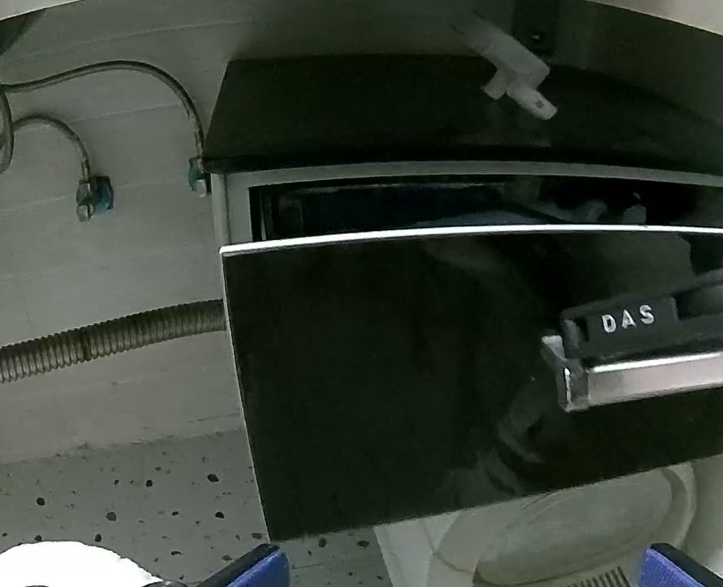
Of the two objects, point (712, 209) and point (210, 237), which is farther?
point (210, 237)

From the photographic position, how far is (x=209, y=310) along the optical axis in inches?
27.67

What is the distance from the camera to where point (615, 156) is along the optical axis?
368 mm

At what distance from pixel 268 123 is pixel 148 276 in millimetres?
506

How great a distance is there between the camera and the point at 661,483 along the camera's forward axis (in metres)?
0.51

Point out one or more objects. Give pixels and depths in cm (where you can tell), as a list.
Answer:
- silver handle [664,376]
- bendy metal hose [63,352]: 60.0 cm
- white tub [550,575]: 54.9 cm

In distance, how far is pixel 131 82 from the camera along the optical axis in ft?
2.31

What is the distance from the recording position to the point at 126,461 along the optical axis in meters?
0.91

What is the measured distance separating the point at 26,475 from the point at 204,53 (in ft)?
2.32

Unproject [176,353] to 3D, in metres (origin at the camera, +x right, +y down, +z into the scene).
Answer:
(-0.285, 0.083, 0.895)

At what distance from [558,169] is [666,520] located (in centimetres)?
40.6

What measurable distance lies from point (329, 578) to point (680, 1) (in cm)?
68.1

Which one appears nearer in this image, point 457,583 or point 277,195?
point 277,195

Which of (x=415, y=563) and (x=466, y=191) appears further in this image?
(x=415, y=563)

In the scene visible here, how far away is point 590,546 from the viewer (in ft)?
1.77

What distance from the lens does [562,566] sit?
0.55m

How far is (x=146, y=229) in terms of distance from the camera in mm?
797

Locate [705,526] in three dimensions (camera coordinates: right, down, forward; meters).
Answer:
(0.376, 0.249, 0.548)
